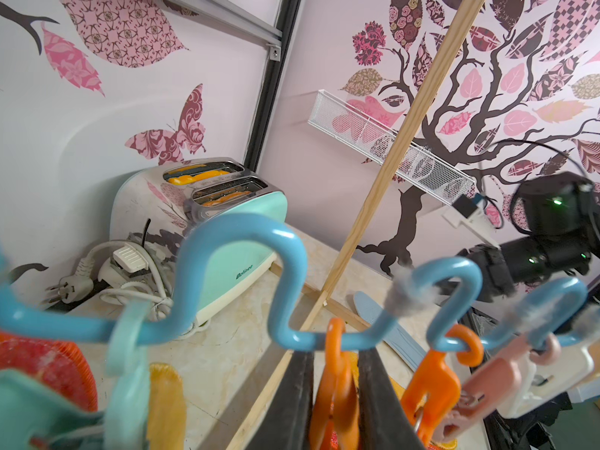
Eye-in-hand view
(1) I need the mint-green toaster at (176, 194) at the orange clothespin at (334, 416). Do I move it left or right in the picture?
Solution: right
(2) What depth direction, closer to the camera or farther from it, takes the orange clothespin at (334, 416) to the mint-green toaster at (176, 194)?
Solution: farther
(3) Down or up in the picture: which way must the orange clothespin at (334, 416) go to end up at the mint-green toaster at (176, 194)?
Solution: up
